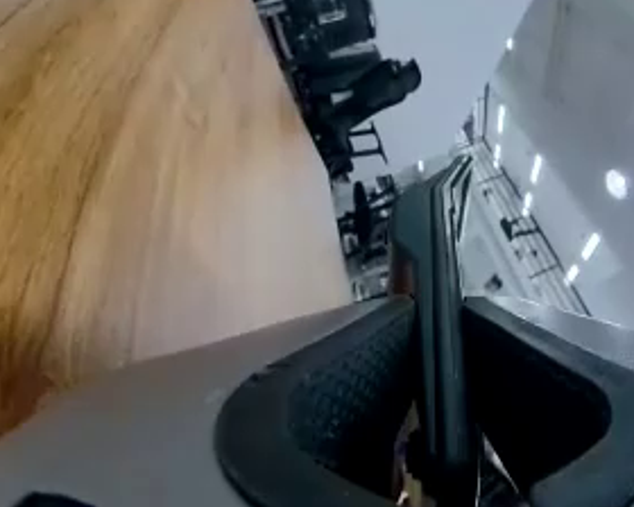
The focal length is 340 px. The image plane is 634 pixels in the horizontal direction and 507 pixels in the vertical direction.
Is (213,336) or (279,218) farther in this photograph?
(279,218)

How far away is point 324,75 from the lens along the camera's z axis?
3355 millimetres

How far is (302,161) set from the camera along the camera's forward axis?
893mm

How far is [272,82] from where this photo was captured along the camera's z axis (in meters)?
0.760

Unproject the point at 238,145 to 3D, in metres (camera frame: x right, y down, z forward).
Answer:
(-0.119, -0.149, 0.500)

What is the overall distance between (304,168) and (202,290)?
0.626 metres

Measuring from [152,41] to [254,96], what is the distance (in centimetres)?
32.5

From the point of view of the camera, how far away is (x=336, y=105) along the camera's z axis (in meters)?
2.189

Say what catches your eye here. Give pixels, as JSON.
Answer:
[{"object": "calculator", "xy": [433, 290]}]

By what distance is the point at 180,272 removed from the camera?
31.1 centimetres

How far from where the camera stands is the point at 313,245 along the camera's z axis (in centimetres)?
80.0

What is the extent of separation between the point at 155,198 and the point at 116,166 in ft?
0.155

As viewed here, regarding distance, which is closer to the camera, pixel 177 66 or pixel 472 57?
pixel 177 66

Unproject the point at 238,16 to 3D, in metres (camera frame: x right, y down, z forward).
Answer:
(-0.183, -0.440, 0.584)

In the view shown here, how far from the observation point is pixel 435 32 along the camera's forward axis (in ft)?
10.635

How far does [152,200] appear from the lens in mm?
290

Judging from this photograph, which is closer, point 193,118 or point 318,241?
point 193,118

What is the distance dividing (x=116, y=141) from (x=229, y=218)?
185mm
